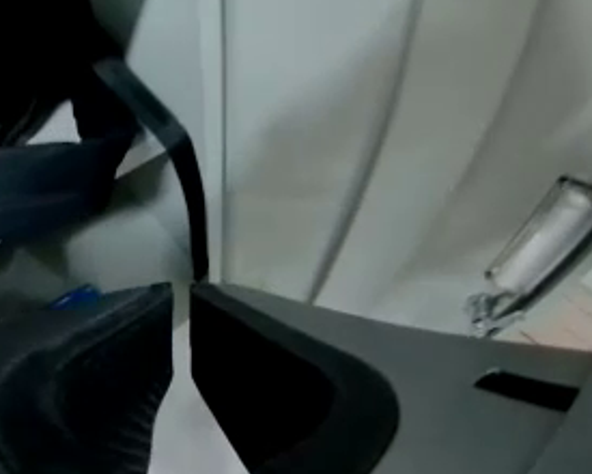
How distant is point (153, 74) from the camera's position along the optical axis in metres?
0.21

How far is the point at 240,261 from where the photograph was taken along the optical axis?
0.31 metres

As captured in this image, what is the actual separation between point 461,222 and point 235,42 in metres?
0.17

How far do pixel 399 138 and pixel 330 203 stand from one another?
0.07 metres

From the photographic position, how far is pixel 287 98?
0.569 ft

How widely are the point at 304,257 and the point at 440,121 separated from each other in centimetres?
14.6

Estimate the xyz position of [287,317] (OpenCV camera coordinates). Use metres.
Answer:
(-0.002, 0.021, 0.089)

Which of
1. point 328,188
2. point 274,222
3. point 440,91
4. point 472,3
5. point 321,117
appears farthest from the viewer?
point 274,222

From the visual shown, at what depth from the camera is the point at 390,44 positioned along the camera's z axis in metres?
0.13

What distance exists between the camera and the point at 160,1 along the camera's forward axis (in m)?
0.16

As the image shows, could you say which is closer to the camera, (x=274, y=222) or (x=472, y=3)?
(x=472, y=3)

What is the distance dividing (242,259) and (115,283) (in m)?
0.19

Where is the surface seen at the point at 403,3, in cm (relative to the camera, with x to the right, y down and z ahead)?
(5.2, -9.1, 11.8)

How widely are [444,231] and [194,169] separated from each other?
6.86 inches

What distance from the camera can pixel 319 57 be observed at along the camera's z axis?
14.9cm

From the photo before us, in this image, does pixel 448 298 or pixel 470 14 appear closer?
pixel 470 14

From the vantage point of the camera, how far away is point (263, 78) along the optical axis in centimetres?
16.9

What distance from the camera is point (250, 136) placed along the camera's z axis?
7.97 inches

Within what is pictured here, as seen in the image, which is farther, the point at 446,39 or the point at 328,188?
the point at 328,188

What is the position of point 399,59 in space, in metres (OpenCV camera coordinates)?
(0.051, -0.075, 0.137)

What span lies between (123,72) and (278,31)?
0.511ft

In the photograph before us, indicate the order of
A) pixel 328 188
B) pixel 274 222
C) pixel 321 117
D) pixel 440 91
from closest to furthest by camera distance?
1. pixel 440 91
2. pixel 321 117
3. pixel 328 188
4. pixel 274 222

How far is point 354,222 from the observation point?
22.0cm
